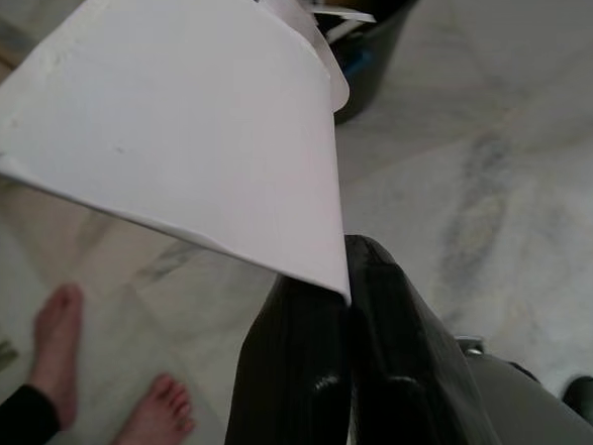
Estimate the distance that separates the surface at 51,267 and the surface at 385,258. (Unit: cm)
~90.8 cm
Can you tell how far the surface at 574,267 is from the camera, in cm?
It's about 63.1 cm away.
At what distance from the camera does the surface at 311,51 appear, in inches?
4.8 in.
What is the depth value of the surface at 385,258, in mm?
The depth is 74 mm.
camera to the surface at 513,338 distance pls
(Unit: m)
It's roughly 0.621 m from the lens.
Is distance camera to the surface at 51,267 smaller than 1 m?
Yes.
